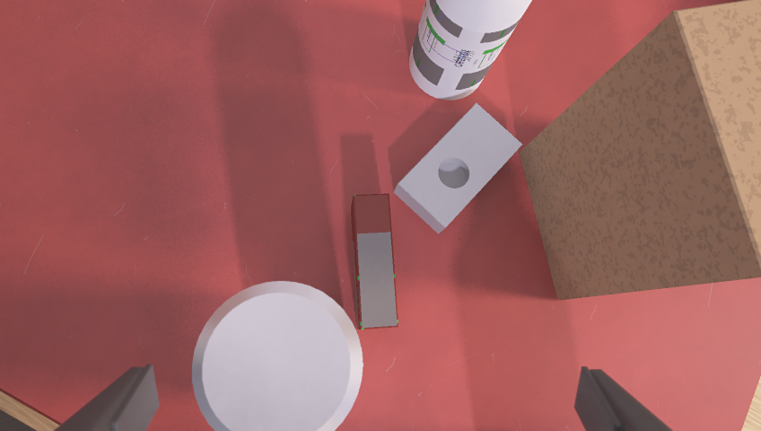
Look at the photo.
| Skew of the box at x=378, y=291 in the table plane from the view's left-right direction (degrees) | 86 |
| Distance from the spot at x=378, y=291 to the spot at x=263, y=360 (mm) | 112 |
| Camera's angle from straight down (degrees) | 13 |
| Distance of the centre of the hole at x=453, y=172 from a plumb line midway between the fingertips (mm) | 114 |
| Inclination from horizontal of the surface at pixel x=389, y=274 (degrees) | 2 |
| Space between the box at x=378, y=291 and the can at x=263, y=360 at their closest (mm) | 6 |
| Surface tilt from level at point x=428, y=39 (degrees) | 90 |
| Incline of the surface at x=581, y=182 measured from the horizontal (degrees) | 90 |
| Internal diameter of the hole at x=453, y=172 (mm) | 18 |
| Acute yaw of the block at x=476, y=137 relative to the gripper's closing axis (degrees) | 47 |
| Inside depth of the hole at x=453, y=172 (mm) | 10 |
